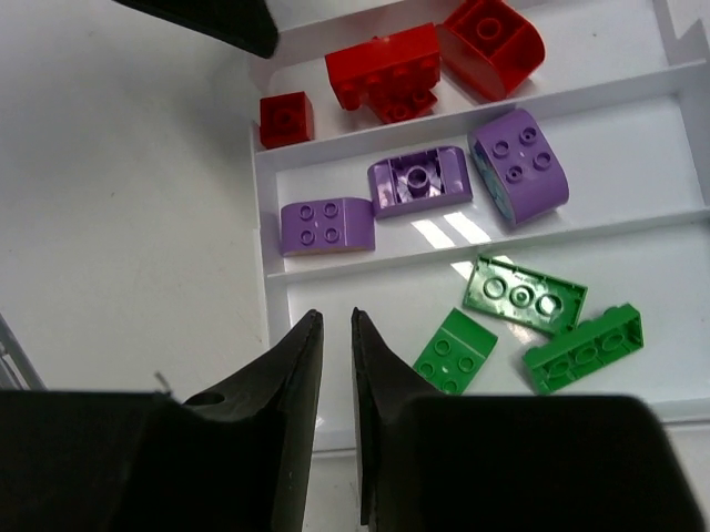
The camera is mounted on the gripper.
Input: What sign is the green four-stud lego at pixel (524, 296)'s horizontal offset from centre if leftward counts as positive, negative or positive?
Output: negative
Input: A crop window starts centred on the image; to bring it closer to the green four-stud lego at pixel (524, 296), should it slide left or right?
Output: right
